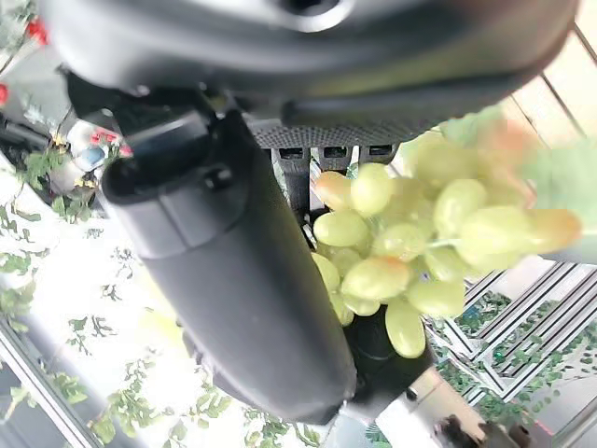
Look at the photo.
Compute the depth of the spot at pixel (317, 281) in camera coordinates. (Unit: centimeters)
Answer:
8.0
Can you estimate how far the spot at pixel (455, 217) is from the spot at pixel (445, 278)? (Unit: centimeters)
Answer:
3.3
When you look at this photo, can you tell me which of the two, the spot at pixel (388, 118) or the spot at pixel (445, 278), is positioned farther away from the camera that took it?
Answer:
spot at pixel (445, 278)
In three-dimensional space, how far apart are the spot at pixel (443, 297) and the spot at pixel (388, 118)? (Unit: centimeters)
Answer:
12.2
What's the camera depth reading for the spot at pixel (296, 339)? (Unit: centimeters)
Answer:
7.8
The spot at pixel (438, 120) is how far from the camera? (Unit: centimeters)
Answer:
6.3
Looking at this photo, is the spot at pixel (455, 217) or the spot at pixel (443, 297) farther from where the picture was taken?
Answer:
spot at pixel (443, 297)
